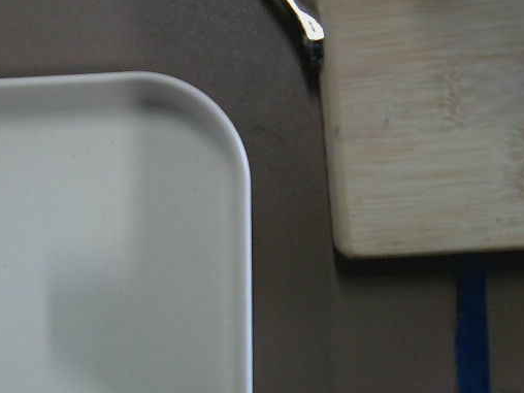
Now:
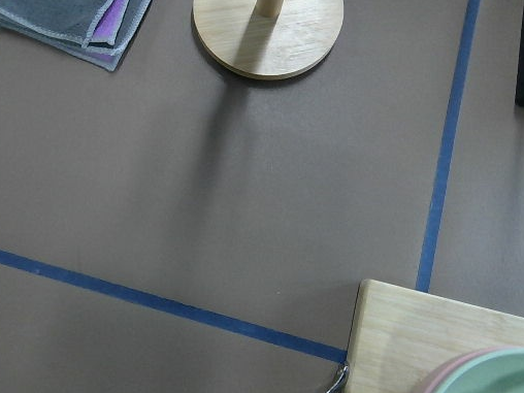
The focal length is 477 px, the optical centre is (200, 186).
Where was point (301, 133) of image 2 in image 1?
out of view
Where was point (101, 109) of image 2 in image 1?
out of view
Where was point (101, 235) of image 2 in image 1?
out of view
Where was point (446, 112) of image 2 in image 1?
out of view
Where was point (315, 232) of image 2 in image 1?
out of view
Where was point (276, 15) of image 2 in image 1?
out of view
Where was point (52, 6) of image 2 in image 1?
out of view
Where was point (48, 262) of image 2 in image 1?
out of view
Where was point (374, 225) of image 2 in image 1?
out of view
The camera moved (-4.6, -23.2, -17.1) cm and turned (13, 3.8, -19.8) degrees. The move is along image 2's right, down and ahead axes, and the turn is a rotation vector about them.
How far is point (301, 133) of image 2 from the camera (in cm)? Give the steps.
Match in image 1: out of view, so can't triangulate
Depth by eye: about 39.6 cm
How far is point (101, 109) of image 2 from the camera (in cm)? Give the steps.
Match in image 1: out of view, so can't triangulate
Depth by eye: about 40.1 cm
